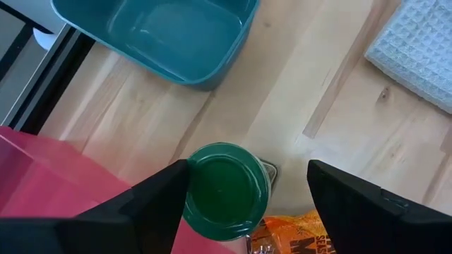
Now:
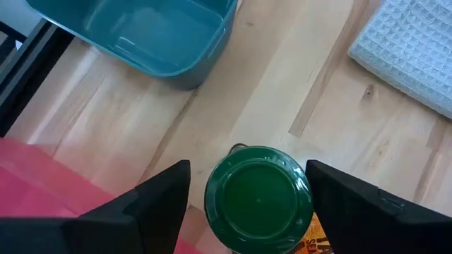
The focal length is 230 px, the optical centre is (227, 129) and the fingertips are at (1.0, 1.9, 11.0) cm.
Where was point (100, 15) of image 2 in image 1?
[123, 16]
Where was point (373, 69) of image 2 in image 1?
[390, 73]
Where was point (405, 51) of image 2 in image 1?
[424, 55]
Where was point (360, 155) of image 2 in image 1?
[373, 157]
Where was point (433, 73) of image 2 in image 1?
[451, 78]
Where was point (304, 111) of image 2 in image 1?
[318, 113]
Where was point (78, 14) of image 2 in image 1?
[101, 16]
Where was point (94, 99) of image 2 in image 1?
[118, 98]
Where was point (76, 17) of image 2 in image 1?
[99, 19]
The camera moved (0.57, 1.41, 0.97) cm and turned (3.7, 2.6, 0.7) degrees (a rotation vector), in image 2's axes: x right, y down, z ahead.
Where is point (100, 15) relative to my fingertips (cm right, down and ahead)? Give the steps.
Same point in image 1: (123, 16)
Lens distortion: small
Without the rotation = (123, 16) rotated by (-3.7, -2.6, -0.7) degrees = (112, 33)
Shift in y = 33 - 15 = 18 px
Pixels from centre = 33 - 129 = -96 px
Depth = (focal length * move down - pixels from centre * move ahead) / shift = (230 * 1.41 - (-96) * 0.97) / 18 = (324.3 - (-93.12)) / 18 = 417.42 / 18 = 23.2 cm
Right of the camera ≈ -13.0 cm
Down from the camera ≈ -11.6 cm
Offset = (right, down, depth) - fingertips = (-13.0, -11.6, 23.2) - (1.0, 1.9, 11.0) = (-14.0, -13.5, 12.2) cm
Between the fingers? no
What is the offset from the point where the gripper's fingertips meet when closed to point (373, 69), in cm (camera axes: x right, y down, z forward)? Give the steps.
Same point in image 1: (390, 73)
Lens distortion: small
Without the rotation = (390, 73) rotated by (-3.7, -2.6, -0.7) degrees = (372, 88)
Shift in y = 88 - 69 = 19 px
Pixels from centre = 88 - 129 = -41 px
Depth = (focal length * move down - pixels from centre * move ahead) / shift = (230 * 1.41 - (-41) * 0.97) / 19 = (324.3 - (-39.77)) / 19 = 364.07 / 19 = 19.2 cm
Right of the camera ≈ 12.4 cm
Down from the camera ≈ -5.1 cm
Offset = (right, down, depth) - fingertips = (12.4, -5.1, 19.2) - (1.0, 1.9, 11.0) = (11.4, -7.0, 8.2) cm
Between the fingers? no
